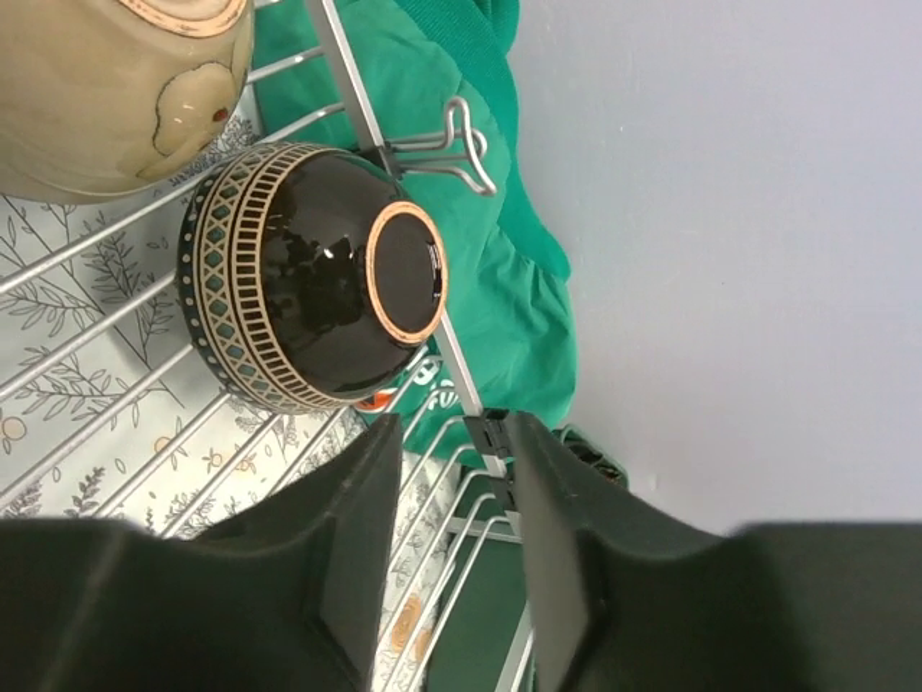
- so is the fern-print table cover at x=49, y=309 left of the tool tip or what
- Yes.
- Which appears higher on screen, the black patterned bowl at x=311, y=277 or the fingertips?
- The black patterned bowl at x=311, y=277.
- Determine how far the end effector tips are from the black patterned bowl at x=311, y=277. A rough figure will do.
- 7 cm.
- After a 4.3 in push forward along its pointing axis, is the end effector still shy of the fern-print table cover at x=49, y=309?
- No.
